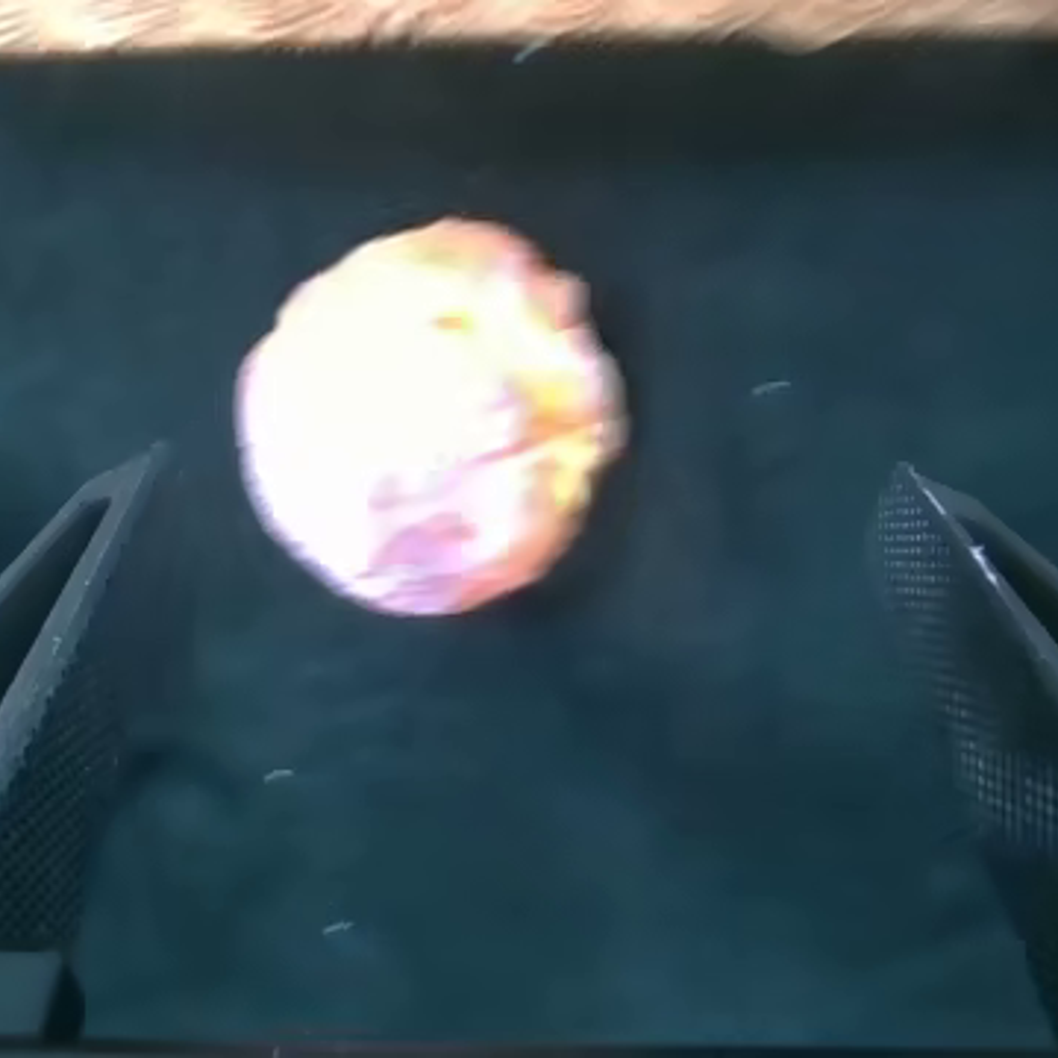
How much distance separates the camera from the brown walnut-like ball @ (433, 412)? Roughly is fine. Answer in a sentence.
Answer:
That's 7 in.
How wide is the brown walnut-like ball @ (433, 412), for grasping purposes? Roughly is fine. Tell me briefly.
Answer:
Around 3 in, I'd say.
